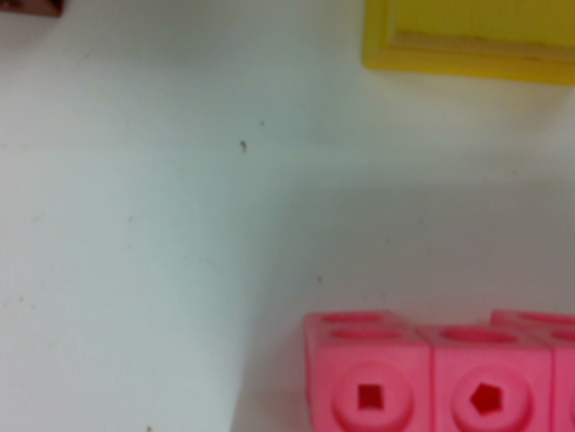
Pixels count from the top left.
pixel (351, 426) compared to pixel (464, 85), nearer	Pixel (351, 426).
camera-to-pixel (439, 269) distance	15.4 cm.
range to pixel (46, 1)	13.7 cm.
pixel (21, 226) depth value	14.7 cm.
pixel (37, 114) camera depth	14.8 cm.
